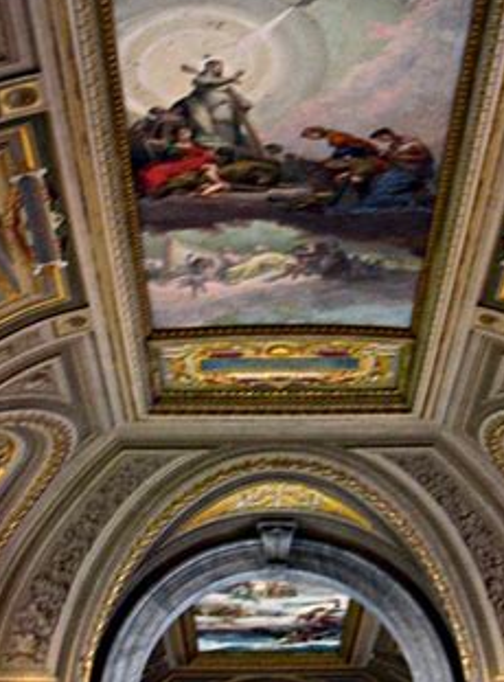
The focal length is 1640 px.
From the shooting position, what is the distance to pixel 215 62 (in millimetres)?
10714

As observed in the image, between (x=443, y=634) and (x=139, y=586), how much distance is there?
342cm

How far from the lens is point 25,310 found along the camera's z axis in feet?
44.0

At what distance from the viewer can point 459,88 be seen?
428 inches

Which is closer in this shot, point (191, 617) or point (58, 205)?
point (58, 205)

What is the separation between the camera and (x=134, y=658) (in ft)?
59.1

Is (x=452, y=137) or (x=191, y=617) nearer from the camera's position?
(x=452, y=137)

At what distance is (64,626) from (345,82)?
8.51 meters

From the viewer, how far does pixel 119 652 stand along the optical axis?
59.1ft

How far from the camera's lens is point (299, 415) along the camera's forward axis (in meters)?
16.6

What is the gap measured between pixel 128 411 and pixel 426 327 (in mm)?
3333

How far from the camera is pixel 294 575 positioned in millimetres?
18898

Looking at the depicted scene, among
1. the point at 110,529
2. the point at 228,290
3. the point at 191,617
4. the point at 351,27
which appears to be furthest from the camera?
the point at 191,617

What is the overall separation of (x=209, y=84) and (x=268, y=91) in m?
0.41

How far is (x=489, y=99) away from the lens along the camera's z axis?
10858 mm

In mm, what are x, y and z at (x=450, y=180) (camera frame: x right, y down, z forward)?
(1461, -1178, 12023)

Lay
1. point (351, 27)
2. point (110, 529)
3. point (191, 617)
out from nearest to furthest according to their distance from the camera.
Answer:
point (351, 27) < point (110, 529) < point (191, 617)

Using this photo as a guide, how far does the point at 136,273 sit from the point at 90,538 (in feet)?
16.1

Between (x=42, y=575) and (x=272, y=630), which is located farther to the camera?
(x=272, y=630)

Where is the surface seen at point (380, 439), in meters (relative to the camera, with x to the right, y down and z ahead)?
(1.33, 1.02, 17.05)

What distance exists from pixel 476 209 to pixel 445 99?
1.47 metres

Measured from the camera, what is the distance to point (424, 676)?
18.0 metres

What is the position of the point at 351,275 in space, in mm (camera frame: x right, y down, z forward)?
(839, -553, 13775)
